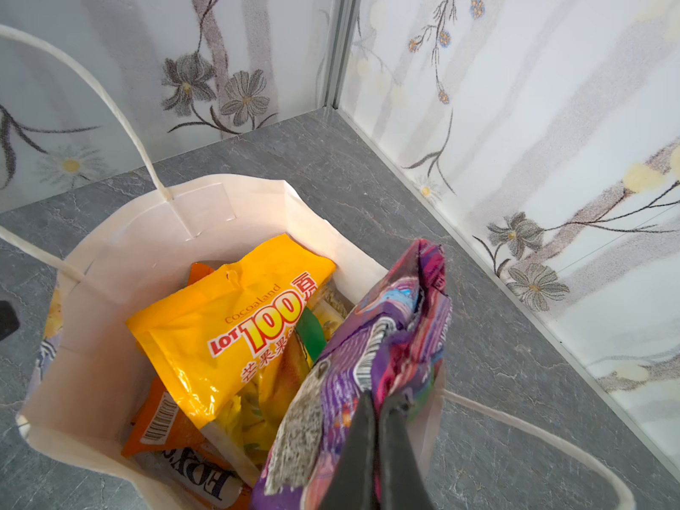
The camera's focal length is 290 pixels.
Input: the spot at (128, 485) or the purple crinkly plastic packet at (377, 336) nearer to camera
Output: The purple crinkly plastic packet at (377, 336) sits closer.
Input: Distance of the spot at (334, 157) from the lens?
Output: Looks like 23.7 inches.
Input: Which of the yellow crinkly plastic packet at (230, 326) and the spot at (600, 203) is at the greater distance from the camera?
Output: I think the spot at (600, 203).
